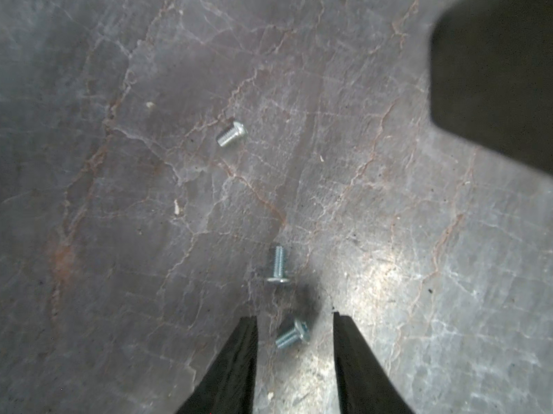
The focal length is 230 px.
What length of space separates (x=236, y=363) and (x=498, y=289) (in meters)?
0.135

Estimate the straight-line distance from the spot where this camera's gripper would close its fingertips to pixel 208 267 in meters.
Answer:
0.047

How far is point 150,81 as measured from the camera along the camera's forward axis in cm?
11.2

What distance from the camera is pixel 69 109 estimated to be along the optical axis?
11.2cm

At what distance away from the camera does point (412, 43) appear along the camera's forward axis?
114 millimetres

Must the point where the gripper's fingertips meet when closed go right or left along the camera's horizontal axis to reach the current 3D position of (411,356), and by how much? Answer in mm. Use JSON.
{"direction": "right", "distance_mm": 61}

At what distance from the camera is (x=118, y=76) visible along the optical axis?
11.2 cm

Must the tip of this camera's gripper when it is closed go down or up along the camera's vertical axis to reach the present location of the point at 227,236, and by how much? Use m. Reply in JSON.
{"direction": "up", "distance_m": 0.035}

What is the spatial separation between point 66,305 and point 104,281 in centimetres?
1.9

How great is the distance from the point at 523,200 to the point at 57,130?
23.3 centimetres

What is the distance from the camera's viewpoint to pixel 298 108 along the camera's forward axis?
4.45 inches

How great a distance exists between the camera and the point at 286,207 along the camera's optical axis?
11.3 centimetres

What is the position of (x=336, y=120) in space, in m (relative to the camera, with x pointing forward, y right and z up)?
(0.113, 0.030, 0.041)

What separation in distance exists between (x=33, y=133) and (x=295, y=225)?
12.6cm

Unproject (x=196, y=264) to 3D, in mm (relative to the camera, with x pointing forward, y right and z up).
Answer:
(112, -37, -25)

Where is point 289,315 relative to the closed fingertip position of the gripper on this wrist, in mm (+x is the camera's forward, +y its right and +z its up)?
(16, 0, 0)

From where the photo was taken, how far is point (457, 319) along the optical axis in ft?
0.372

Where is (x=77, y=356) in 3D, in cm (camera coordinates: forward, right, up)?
(11.2, -8.9, -6.3)

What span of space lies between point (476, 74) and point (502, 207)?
67 millimetres

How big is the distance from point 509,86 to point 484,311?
0.370 feet

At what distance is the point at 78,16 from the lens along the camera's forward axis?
0.112 meters

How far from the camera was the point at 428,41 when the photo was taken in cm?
11.4
